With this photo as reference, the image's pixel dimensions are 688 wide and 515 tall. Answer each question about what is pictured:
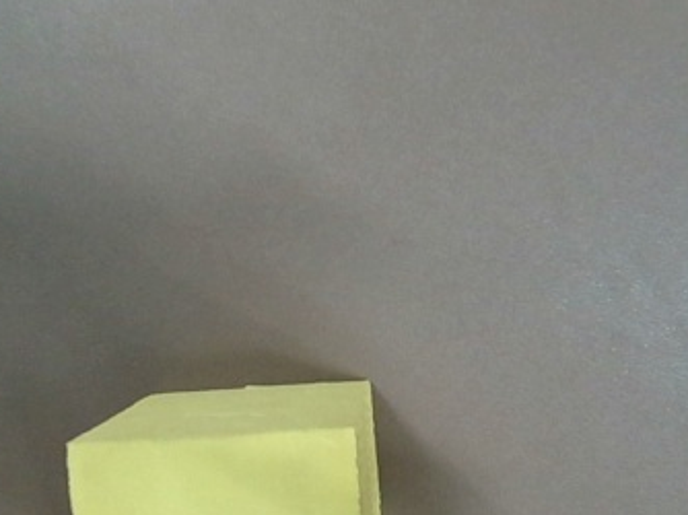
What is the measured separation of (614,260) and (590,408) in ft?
0.136

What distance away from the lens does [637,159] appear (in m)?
0.218

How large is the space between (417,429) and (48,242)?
0.119 metres

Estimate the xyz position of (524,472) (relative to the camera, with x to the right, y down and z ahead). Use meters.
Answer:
(0.051, 0.061, 0.221)

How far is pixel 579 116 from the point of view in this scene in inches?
8.64

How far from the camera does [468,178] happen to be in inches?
8.73

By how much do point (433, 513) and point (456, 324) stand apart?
5.4cm

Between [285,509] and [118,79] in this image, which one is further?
[118,79]

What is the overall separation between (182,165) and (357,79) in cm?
5.5

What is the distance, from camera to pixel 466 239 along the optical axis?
8.74 inches

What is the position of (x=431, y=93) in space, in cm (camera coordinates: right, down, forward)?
(2.4, -4.5, 22.2)

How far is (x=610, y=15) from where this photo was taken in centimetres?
21.9

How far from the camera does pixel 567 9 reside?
21.9 centimetres

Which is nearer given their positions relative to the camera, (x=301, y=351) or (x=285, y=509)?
(x=285, y=509)

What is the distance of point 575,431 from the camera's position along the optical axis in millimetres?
220

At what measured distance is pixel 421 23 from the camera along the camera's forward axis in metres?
0.222

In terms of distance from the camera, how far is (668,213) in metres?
0.218

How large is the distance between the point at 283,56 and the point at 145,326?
0.282 ft

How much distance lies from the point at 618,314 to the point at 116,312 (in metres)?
0.142

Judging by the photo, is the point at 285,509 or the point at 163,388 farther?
the point at 163,388

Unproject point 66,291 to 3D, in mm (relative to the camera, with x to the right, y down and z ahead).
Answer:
(-80, 10, 230)
